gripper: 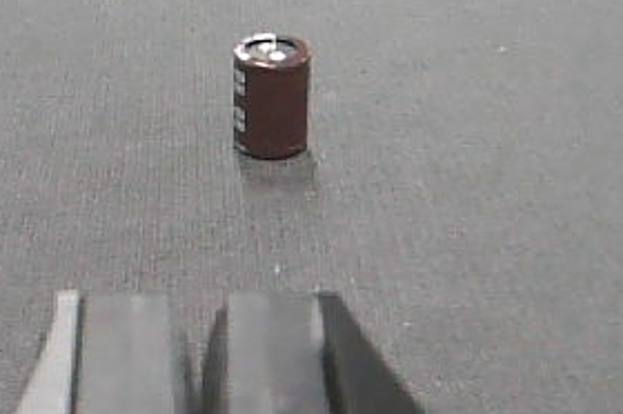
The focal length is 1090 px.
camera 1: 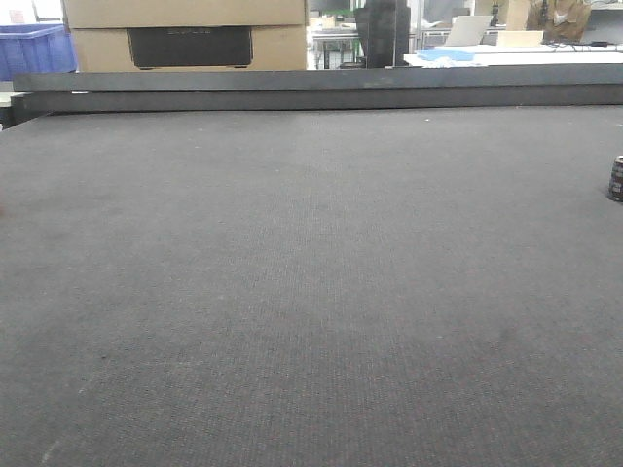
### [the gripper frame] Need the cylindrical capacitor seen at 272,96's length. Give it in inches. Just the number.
2.0

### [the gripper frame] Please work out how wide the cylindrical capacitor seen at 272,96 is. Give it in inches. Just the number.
1.1

